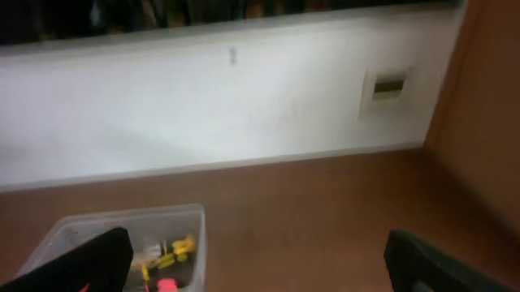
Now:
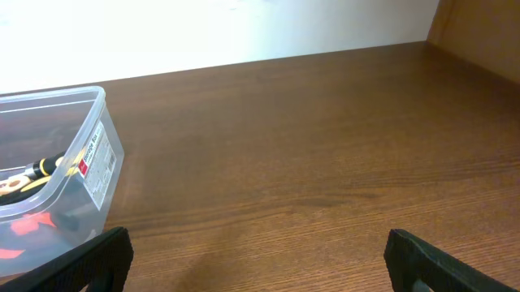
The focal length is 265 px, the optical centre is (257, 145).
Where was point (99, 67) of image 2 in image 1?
[181, 156]
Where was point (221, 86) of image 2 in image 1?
[265, 178]
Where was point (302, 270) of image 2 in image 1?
out of view
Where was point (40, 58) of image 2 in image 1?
[146, 152]
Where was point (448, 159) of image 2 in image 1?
hidden
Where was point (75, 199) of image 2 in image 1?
[196, 279]
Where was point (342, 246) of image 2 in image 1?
out of view
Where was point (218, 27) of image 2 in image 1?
[265, 133]
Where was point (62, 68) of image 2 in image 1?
[158, 157]
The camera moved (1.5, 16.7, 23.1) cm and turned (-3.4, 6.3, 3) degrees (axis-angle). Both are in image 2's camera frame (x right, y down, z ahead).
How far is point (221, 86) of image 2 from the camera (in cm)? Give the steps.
In image 1: (265, 178)
Lens distortion: small
Without the rotation = (265, 178) rotated by (3.4, -6.3, -3) degrees = (237, 162)
Shift in y = 162 - 86 = 76 px
Pixels from centre = 162 - 145 = 17 px
Depth = (focal length * move down - pixels from centre * move ahead) / shift = (265 * 16.7 - 17 * 23.1) / 76 = (4425.5 - 392.7) / 76 = 4032.8 / 76 = 53.1 cm
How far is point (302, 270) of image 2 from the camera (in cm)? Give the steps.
In image 1: out of view, so can't triangulate
Depth: about 23.6 cm
